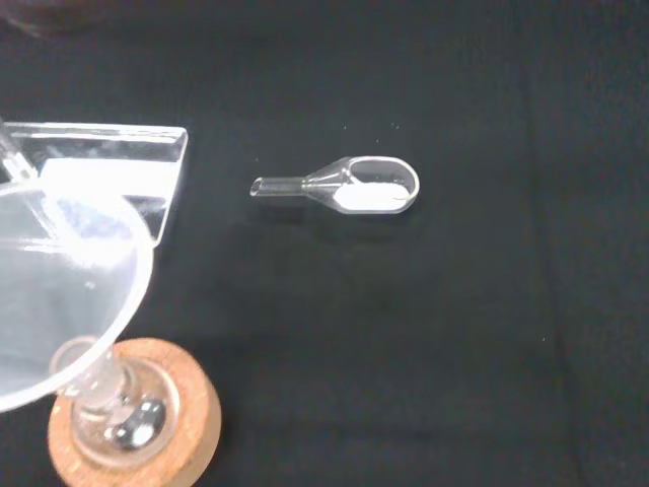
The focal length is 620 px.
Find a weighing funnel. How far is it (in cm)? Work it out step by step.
Position in the image: (370, 188)
Opposite edges: (253, 185), (419, 185)
Size in pixels = 419 - 253 = 166 px
True size ≈ 10.7 cm
Depth = focal length × true size / size in pixels = 620 × 10.7 / 166 = 40.0 cm
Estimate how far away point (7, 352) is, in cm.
23.5
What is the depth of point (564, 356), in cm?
33.9
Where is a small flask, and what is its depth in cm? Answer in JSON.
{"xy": [112, 416], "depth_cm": 28.9}
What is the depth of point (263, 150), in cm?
42.8
